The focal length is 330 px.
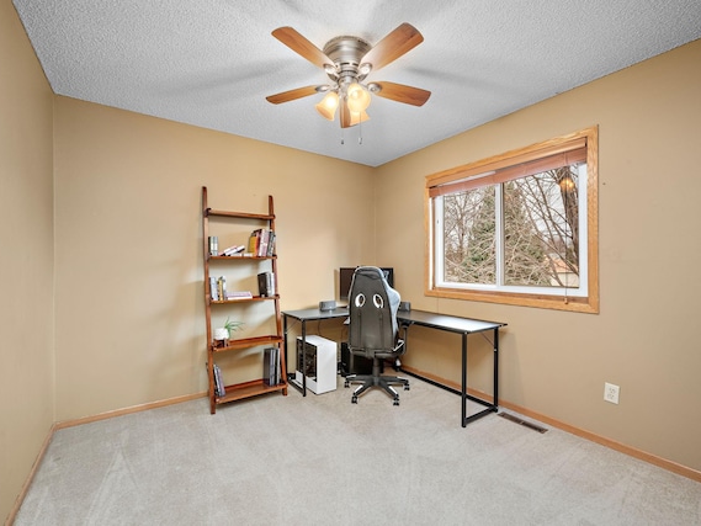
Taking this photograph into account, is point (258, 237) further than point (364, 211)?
No

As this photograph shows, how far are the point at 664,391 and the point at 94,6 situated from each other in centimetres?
375

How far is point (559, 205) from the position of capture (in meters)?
2.66

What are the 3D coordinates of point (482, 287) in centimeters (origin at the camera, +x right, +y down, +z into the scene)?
(125, 23, 318)

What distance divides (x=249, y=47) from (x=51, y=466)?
2732 millimetres

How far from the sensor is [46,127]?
2214mm

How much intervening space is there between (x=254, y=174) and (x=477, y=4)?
233cm

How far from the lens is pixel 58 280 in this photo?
7.95ft

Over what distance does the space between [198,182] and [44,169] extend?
3.47 feet

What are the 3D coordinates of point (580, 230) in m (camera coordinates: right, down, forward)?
(1.70, -0.24, 2.48)

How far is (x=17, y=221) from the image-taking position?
169cm

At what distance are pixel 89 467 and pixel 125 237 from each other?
1622mm

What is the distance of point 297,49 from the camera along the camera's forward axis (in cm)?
162

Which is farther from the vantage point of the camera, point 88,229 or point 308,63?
point 88,229

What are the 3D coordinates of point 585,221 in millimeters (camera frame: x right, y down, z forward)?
(1699, -302, 2426)

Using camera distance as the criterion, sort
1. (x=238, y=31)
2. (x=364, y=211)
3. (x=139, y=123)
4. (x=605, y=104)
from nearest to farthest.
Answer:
1. (x=238, y=31)
2. (x=605, y=104)
3. (x=139, y=123)
4. (x=364, y=211)

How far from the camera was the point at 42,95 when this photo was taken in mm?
2116

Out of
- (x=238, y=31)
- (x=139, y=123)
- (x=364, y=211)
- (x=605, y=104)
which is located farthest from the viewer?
(x=364, y=211)

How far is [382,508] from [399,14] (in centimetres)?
248

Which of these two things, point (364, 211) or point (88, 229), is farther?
point (364, 211)

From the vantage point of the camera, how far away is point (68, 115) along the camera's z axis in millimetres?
2456

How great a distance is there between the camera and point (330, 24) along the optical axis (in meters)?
1.75

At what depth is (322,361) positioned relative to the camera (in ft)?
9.95
